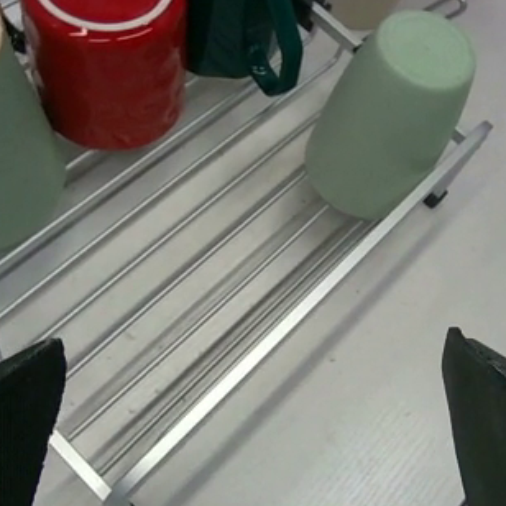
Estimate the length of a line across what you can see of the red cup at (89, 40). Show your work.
Physical size ≈ 7.9 cm
Endpoints: (27, 40), (184, 40)
Size in the image = 184 - 27 = 157 px
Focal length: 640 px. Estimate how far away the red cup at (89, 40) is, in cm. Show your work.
Distance from the camera = focal length * physical size / size in the image = 640 * 7.9 / 157 = 32.2 cm
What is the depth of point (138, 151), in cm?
43.0
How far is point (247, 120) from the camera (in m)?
0.459
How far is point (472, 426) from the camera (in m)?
0.128
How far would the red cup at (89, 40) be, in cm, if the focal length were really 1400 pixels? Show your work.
Distance from the camera = focal length * physical size / size in the image = 1400 * 7.9 / 157 = 70.4 cm
